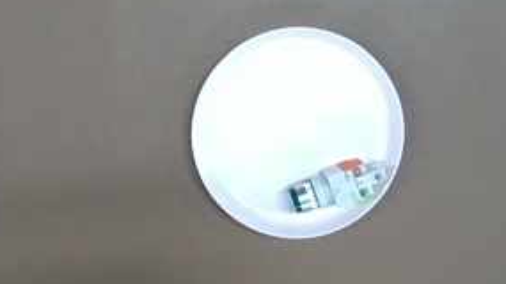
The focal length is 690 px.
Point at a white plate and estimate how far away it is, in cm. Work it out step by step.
Location: (299, 102)
Edges: (192, 132), (403, 132)
Size in pixels = 403 − 192 = 211 px
Physical size ≈ 18.5 cm
Depth = focal length × physical size / size in pixels = 690 × 18.5 / 211 = 60.5 cm
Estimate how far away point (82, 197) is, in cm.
63.1
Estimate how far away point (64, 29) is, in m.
0.613
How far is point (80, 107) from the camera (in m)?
0.621
